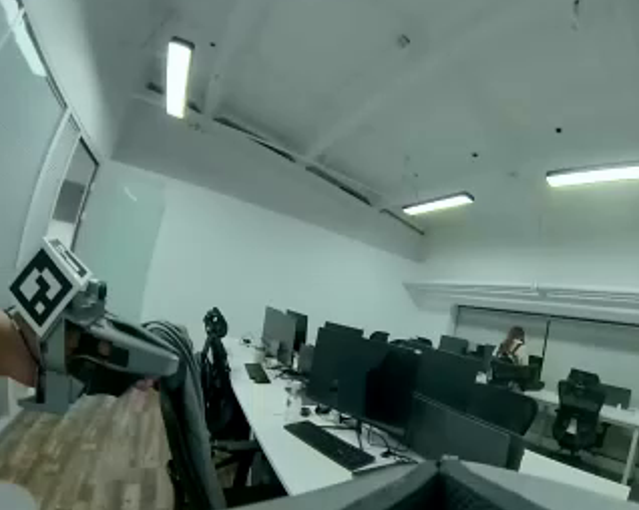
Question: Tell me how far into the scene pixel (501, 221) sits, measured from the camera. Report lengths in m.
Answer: roughly 4.325 meters

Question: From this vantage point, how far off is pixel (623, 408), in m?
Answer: roughly 1.869 meters

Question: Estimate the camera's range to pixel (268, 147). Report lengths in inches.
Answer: roughly 199.2 inches

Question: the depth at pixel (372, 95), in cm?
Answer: roughly 307.9 centimeters

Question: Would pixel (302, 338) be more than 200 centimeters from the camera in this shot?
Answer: yes

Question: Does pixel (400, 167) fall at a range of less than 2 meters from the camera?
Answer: no

